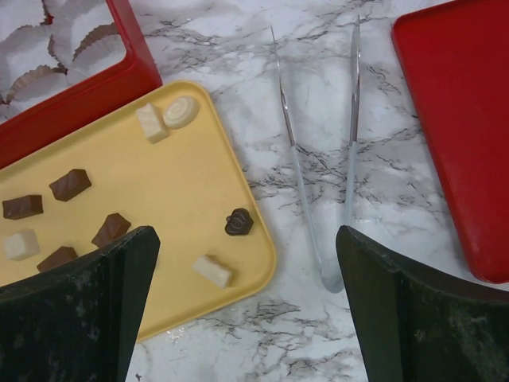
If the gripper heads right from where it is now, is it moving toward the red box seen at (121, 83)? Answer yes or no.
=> No
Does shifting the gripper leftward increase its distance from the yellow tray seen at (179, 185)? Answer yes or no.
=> No
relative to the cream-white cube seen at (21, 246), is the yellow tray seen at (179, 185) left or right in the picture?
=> Right
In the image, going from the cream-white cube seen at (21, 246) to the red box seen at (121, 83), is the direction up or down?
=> Up
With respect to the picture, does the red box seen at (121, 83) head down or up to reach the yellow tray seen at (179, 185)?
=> Down
